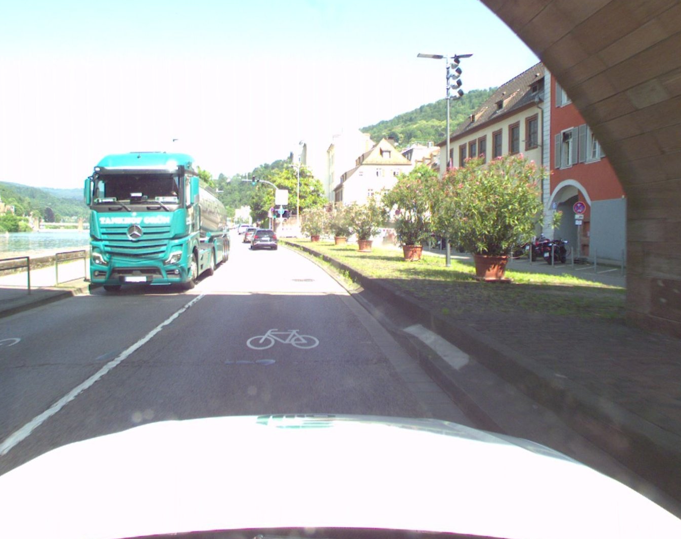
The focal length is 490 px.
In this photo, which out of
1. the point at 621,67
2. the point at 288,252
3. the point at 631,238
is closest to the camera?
the point at 621,67

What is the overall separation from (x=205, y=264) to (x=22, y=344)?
8.29 meters

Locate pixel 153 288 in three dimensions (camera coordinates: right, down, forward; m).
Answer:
(-5.28, 0.52, 13.21)

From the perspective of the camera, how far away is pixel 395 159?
71.1 meters

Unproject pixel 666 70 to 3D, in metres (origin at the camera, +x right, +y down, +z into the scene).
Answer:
(2.83, -1.75, 4.54)

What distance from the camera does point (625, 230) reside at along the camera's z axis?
609cm

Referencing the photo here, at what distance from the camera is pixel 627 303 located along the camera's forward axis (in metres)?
6.18

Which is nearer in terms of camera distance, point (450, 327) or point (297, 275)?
point (450, 327)

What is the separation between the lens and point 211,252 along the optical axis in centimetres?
1606

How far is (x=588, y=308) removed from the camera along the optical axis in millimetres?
7953

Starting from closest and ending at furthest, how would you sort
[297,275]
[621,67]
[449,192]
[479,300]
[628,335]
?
[621,67], [628,335], [479,300], [449,192], [297,275]

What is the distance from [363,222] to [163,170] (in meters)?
14.5

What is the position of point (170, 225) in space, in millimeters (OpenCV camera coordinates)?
(-4335, -1079, 11821)

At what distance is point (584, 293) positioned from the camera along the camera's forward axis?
10199 millimetres

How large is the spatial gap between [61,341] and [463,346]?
5538 mm

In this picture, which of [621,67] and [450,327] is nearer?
[621,67]

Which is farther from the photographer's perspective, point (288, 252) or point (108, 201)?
point (288, 252)

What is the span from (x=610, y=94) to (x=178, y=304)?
845cm

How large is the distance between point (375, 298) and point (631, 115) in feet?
19.5

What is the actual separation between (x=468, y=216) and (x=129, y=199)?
889 cm

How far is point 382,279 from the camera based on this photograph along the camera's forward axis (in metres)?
11.2

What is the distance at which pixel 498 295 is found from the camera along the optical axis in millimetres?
9018

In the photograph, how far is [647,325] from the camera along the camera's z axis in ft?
19.3
